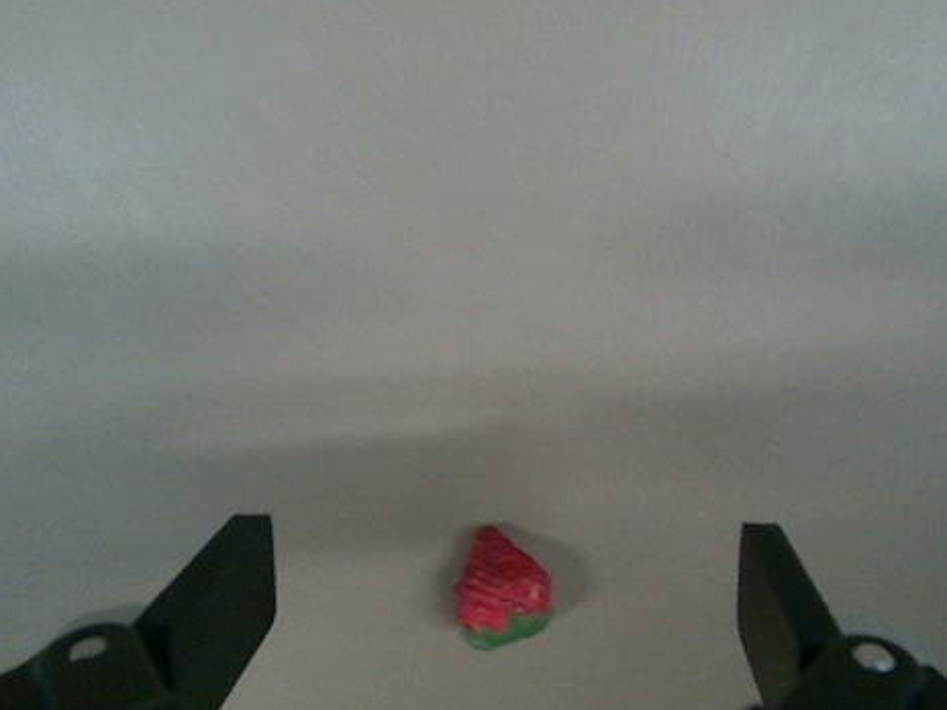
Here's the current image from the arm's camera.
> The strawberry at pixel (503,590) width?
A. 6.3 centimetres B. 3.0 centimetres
B. 3.0 centimetres
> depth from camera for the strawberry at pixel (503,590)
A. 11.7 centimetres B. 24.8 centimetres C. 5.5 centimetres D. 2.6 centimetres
B. 24.8 centimetres
